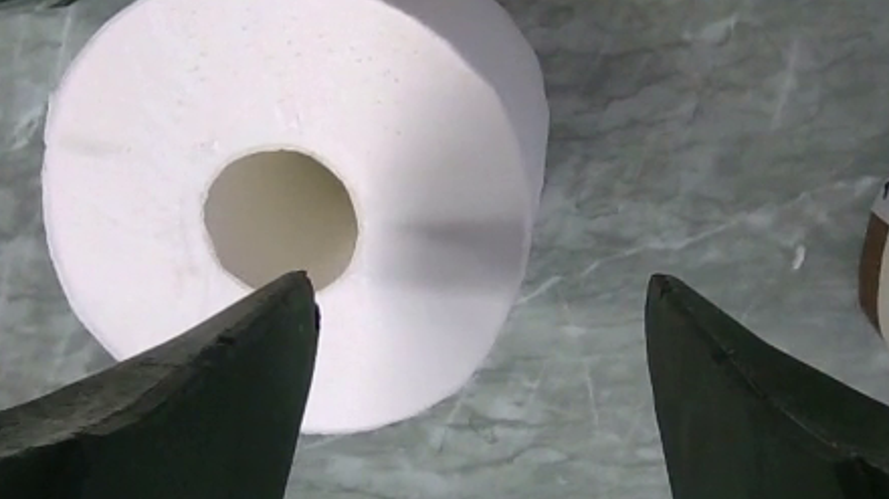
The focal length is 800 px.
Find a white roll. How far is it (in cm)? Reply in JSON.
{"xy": [336, 120], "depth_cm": 16.5}
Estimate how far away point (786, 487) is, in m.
0.07
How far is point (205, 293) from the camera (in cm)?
18.0
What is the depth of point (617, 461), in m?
0.31
